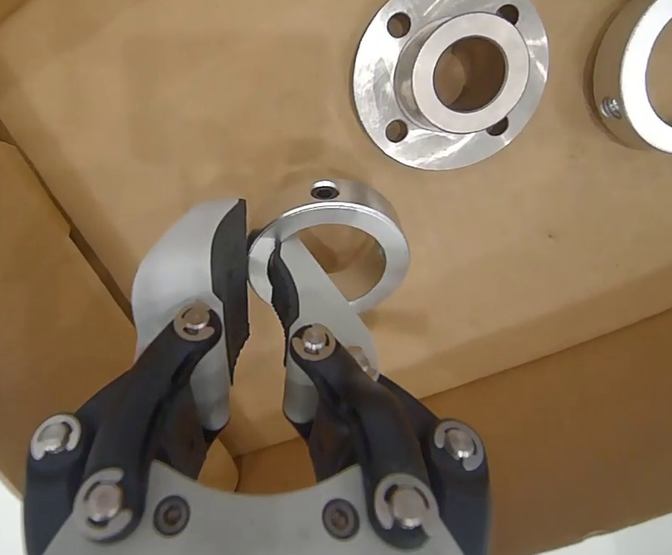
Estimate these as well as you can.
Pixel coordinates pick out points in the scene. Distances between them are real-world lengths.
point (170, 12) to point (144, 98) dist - 28 mm
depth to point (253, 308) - 155 mm
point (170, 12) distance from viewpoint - 109 mm
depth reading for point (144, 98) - 119 mm
